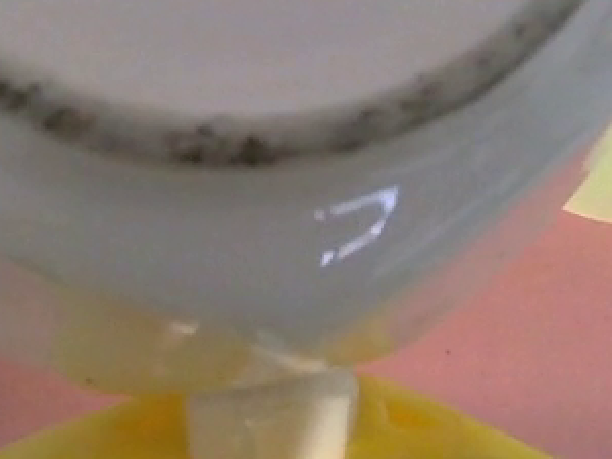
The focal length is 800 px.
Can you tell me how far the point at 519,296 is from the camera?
159 mm

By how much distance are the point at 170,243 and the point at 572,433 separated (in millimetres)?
130

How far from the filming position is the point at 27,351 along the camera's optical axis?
0.214 feet

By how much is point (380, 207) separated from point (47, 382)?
10.7 centimetres

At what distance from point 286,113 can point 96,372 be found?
0.099 ft

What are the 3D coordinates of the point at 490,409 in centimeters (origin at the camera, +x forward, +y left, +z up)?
(15.7, -3.5, -3.4)

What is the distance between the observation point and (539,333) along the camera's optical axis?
159mm

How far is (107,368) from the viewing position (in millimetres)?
65

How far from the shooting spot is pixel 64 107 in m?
0.05

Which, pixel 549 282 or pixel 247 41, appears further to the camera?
pixel 549 282

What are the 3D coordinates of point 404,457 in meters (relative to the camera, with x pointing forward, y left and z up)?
(0.075, -0.009, -0.021)

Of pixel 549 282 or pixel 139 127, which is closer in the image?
pixel 139 127

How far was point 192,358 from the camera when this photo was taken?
0.198ft

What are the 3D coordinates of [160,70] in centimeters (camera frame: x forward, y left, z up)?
(4.8, 0.9, 1.0)

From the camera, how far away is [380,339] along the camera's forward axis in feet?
0.22

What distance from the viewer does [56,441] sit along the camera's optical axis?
76 millimetres

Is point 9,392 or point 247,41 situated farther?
point 9,392

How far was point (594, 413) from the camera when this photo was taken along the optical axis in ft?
0.53

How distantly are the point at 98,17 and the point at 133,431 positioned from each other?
4.5 centimetres

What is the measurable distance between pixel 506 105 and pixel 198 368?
30 mm
